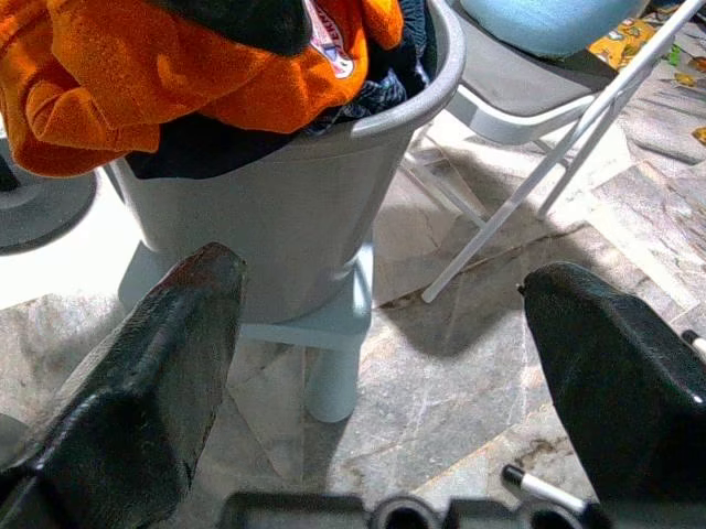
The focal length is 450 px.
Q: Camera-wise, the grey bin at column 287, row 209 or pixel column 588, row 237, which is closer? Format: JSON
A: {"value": "grey bin at column 287, row 209"}
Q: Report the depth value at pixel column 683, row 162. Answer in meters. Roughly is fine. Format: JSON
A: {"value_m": 1.35}
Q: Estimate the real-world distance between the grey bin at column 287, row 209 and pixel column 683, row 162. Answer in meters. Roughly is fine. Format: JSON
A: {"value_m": 1.48}
